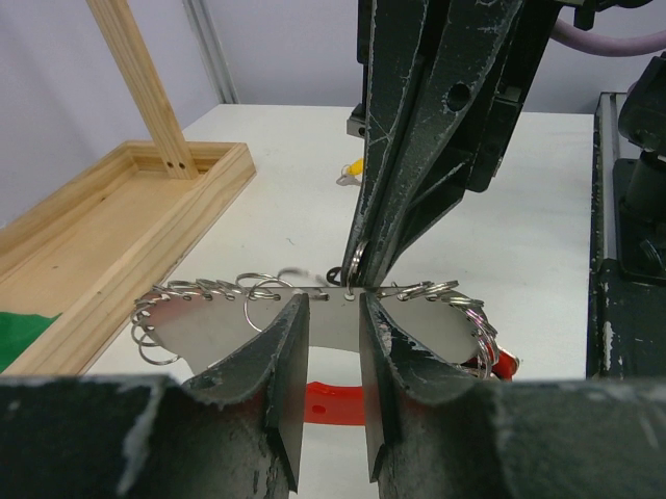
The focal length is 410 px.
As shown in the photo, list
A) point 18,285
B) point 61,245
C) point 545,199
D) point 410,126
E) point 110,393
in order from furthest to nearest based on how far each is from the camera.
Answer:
point 61,245
point 18,285
point 545,199
point 410,126
point 110,393

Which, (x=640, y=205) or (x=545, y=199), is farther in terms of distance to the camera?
(x=545, y=199)

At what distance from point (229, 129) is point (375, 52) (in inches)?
26.16

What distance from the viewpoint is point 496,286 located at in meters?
0.376

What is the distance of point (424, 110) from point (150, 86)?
50.3 centimetres

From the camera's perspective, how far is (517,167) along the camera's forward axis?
0.512 metres

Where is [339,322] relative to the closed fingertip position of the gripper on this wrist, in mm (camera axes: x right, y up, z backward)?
(3, -11, -19)

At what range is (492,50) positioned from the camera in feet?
0.426

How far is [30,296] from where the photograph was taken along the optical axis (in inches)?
18.48

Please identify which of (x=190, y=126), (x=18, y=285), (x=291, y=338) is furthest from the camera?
(x=190, y=126)

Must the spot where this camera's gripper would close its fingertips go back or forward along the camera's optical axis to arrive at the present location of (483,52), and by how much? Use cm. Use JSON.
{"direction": "back", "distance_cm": 1.8}

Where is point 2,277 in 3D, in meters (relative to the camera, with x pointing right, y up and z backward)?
(-0.420, -0.035, -0.501)

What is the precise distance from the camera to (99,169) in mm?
609

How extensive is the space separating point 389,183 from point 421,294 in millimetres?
44

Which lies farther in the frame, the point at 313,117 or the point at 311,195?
the point at 313,117

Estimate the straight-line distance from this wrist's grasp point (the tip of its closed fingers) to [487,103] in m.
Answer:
0.096

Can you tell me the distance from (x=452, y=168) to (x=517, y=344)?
212 mm

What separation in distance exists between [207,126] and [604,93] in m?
0.685

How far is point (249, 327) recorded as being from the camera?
17.9cm

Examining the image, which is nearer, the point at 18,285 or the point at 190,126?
the point at 18,285

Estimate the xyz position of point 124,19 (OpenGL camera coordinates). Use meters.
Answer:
(-0.256, 0.273, -0.478)

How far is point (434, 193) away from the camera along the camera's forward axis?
18.8cm

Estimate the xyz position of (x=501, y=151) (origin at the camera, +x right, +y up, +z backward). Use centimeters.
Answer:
(7.1, 4.3, -17.7)

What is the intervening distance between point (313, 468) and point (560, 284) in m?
0.263

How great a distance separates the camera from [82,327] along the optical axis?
37.2 centimetres

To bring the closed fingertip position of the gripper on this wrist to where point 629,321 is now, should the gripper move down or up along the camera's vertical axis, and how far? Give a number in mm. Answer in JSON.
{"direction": "down", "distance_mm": 39}

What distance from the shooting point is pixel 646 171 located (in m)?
0.370
